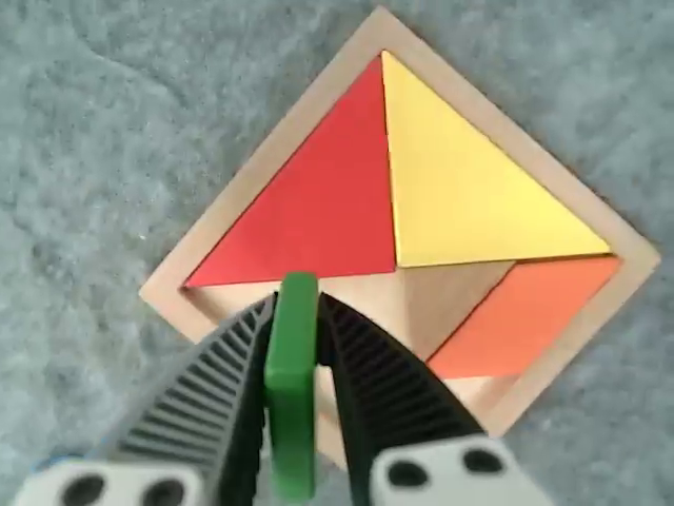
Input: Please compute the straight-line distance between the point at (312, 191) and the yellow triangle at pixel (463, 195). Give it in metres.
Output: 0.046
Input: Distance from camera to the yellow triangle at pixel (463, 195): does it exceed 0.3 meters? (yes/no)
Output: no
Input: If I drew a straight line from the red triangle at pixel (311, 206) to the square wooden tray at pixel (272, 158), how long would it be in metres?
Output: 0.019
